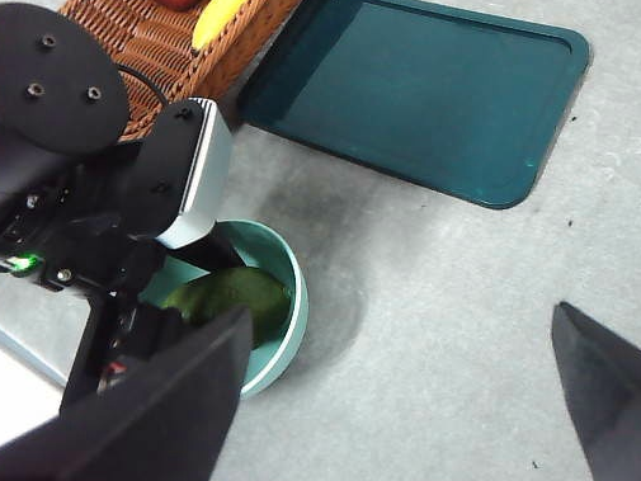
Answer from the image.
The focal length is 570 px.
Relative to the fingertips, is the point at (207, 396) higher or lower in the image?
Lower.
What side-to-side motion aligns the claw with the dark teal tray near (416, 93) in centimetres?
1.3 cm right.
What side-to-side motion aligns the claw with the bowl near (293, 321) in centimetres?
6.4 cm left.
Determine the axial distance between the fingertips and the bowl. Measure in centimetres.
18.2 cm.
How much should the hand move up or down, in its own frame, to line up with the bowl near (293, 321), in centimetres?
12.6 cm down.
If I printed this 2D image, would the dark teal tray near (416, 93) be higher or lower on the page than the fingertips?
Higher.
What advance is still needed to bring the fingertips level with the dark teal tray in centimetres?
35.5 cm.
